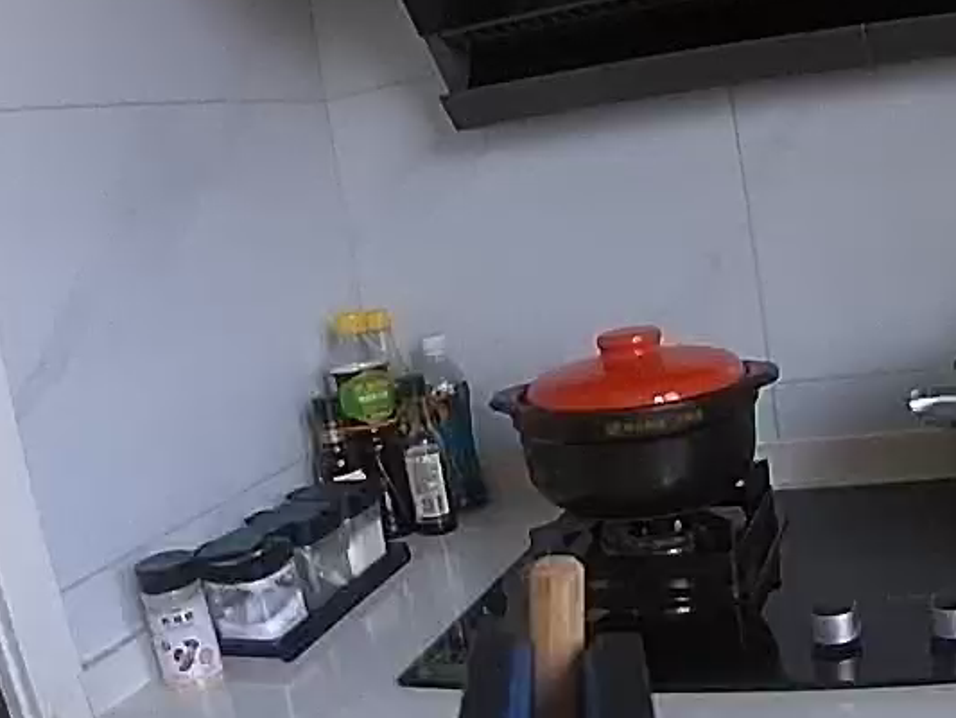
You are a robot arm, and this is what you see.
Question: If the camera wanted to lean toward the stove seen at [901, 582], which way would it lean, left or right?
Answer: right

Question: If you covered the half of the photo that does show the red-lidded pot seen at [641, 428], which half would stay visible, right or left?
Answer: left

Question: If the camera rolled a full turn around its lens axis, which side of the image would the red-lidded pot seen at [641, 428] be on, right or left?
Answer: right

